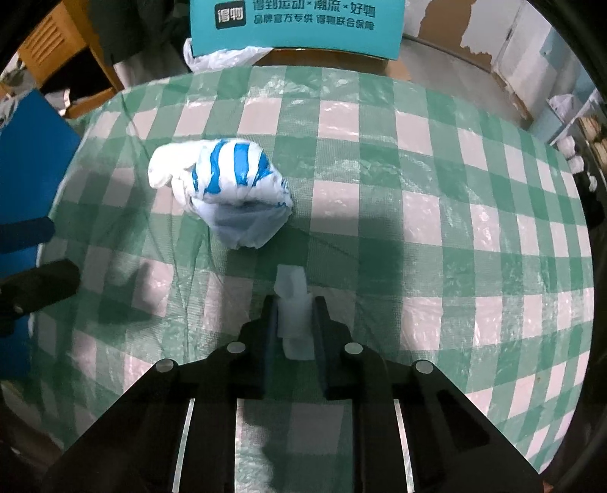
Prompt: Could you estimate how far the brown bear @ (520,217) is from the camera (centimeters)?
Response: I can't tell, because I don't see any brown bear.

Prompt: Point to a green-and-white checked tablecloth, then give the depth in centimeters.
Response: (436,212), 14 cm

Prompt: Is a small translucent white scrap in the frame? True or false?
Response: True

